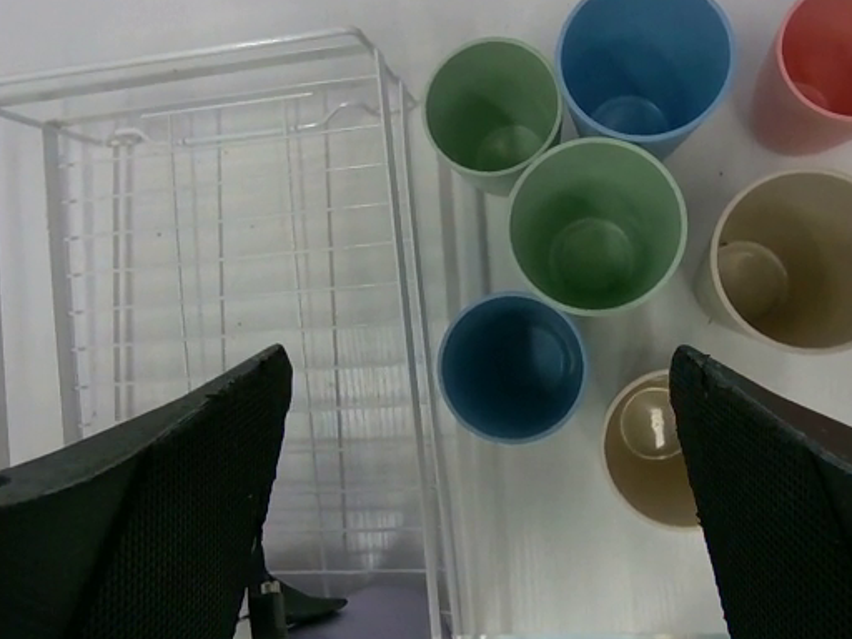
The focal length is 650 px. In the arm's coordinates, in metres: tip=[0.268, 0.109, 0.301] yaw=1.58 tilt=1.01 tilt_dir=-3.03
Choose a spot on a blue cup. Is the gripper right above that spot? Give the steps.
Blue cup: at (648, 42)
Going straight down, the gripper lands at: (552, 360)
Gap right in the picture ≈ 0.063 m
Gap up in the picture ≈ 0.175 m
Picture right, in the arm's axes = (cos(yaw), sin(yaw)) = (cos(1.58), sin(1.58)) = (-0.009, 1.000)
Picture up, in the arm's axes = (-sin(yaw), cos(yaw)) = (-1.000, -0.009)
Move = gap right * picture right + gap up * picture up = 0.063 * (-0.009, 1.000) + 0.175 * (-1.000, -0.009) = (-0.176, 0.061) m
New position = tip + move = (0.268, 0.109) + (-0.176, 0.061) = (0.092, 0.170) m
Distance to move = sqrt((-0.176)^2 + 0.061^2) = 0.186 m
Lined up (within 0.02 m)? 0.186 >= 0.02, so no
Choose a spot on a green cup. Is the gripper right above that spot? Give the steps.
Green cup: at (493, 97)
Going straight down, the gripper lands at: (552, 360)
Gap right in the picture ≈ -0.030 m
Gap up in the picture ≈ 0.163 m
Picture right, in the arm's axes = (cos(yaw), sin(yaw)) = (cos(1.58), sin(1.58)) = (-0.009, 1.000)
Picture up, in the arm's axes = (-sin(yaw), cos(yaw)) = (-1.000, -0.009)
Move = gap right * picture right + gap up * picture up = -0.030 * (-0.009, 1.000) + 0.163 * (-1.000, -0.009) = (-0.163, -0.031) m
New position = tip + move = (0.268, 0.109) + (-0.163, -0.031) = (0.105, 0.078) m
Distance to move = sqrt((-0.163)^2 + (-0.031)^2) = 0.166 m
Lined up (within 0.02 m)? 0.166 >= 0.02, so no
